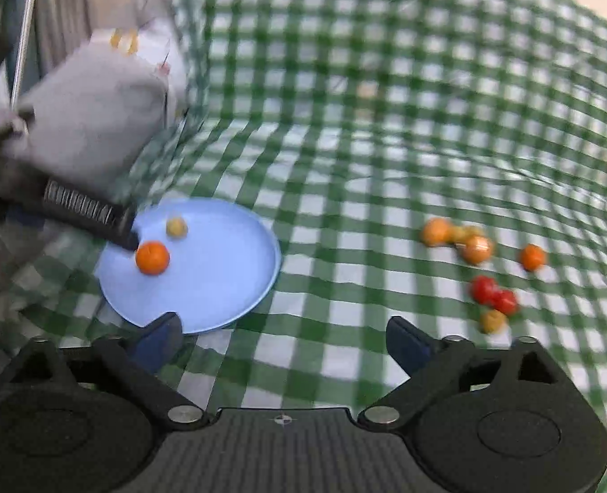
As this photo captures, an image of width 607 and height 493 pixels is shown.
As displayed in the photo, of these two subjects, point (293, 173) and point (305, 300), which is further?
point (293, 173)

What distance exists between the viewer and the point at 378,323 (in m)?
0.32

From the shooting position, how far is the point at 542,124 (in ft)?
1.74

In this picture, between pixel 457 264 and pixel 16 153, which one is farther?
pixel 457 264

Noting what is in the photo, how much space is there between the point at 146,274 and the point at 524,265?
48.2 centimetres

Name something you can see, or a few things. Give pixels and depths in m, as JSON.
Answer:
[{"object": "plate", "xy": [225, 288], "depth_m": 0.333}]

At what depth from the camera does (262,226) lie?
382 millimetres

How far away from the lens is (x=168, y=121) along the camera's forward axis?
1.780 ft

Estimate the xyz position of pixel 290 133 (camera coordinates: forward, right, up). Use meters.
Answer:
(0.590, -0.022, 0.207)

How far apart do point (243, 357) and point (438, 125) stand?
55.9cm

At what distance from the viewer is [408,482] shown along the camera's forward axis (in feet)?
0.13

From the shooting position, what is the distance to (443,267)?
0.39m

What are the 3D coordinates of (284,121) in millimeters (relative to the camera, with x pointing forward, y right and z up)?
(630, -37, 248)

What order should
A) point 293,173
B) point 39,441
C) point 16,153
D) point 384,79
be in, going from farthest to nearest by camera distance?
point 384,79, point 293,173, point 16,153, point 39,441

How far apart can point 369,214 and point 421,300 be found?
0.15 meters

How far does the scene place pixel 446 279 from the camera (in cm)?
37.1

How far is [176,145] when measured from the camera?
51.7 centimetres

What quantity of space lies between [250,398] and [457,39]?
2.159 ft
